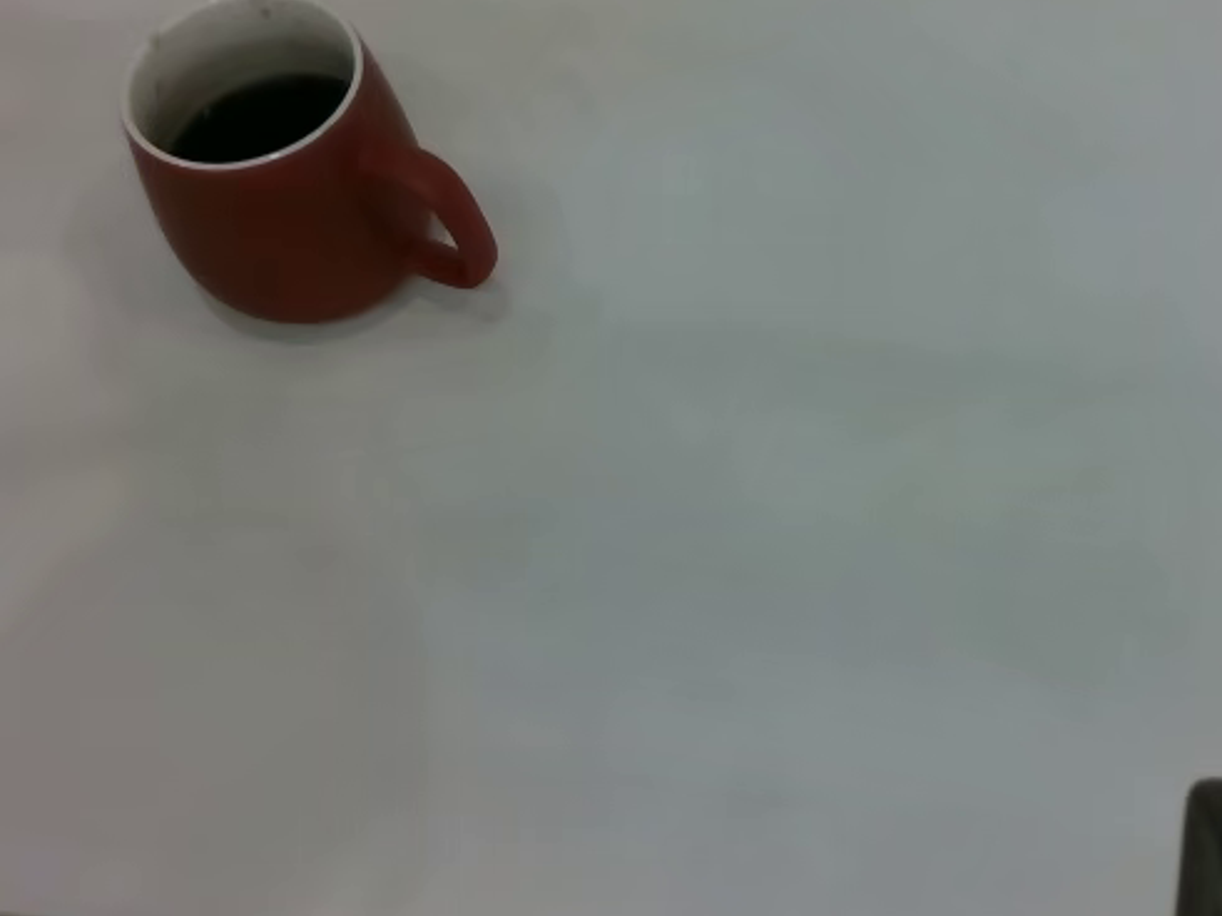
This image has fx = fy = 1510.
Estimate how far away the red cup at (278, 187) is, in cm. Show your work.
Physical size ≈ 9.5 cm
Edge pixels: (180, 258), (396, 103)
Size in the image = √((396 - 180)² + (258 - 103)²) = 266 px
Distance = focal length × physical size / size in the image = 1510 × 9.5 / 266 = 53.9 cm
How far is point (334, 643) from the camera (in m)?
0.510
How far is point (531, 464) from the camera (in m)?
0.545
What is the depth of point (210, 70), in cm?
53.4
